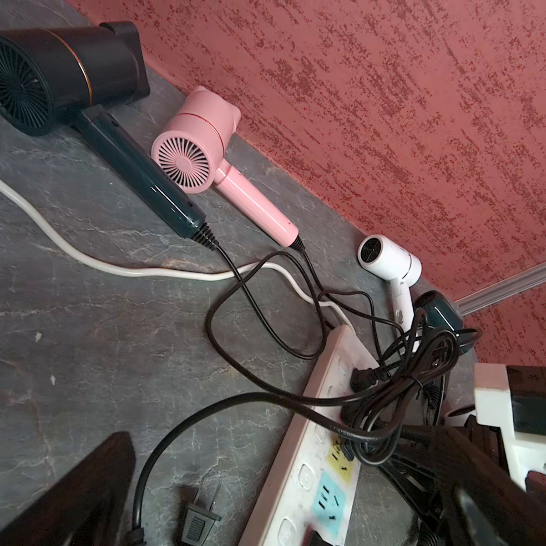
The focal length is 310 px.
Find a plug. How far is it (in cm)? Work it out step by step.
Location: (199, 520)
Edge pixels: (186, 511), (221, 519)
Span in pixels = sqrt((221 - 186)^2 + (519 - 511)^2) = 36 px
Real span ≈ 2.4 cm
Distance from the camera = focal length * real span / span in pixels = 310 * 2.4 / 36 = 20.7 cm
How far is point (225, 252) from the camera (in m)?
0.357
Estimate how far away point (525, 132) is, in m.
0.510
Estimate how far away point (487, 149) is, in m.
0.532
